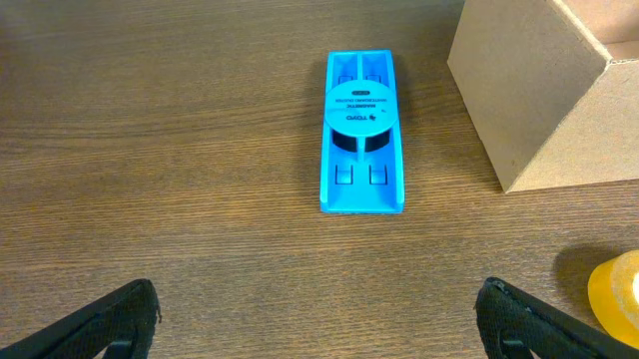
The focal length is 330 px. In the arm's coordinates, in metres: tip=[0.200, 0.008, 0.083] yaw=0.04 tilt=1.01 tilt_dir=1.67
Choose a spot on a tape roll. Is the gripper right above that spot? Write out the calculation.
Tape roll: pixel (613, 283)
Spot straight below the gripper: (335, 334)
Gap right in the picture ≈ 0.142 m
Gap up in the picture ≈ 0.020 m
Picture right, in the arm's axes = (cos(yaw), sin(yaw)) = (cos(0.04), sin(0.04)) = (0.999, 0.040)
Picture up, in the arm's axes = (-sin(yaw), cos(yaw)) = (-0.040, 0.999)
Move = gap right × picture right + gap up × picture up = 0.142 × (0.999, 0.040) + 0.020 × (-0.040, 0.999) = (0.141, 0.026) m
Target = tip + move = (0.200, 0.008) + (0.141, 0.026) = (0.341, 0.034) m
Distance to move = √(0.141² + 0.026²) = 0.143 m
Lined up (within 0.02 m)? 0.143 ≥ 0.02, so no
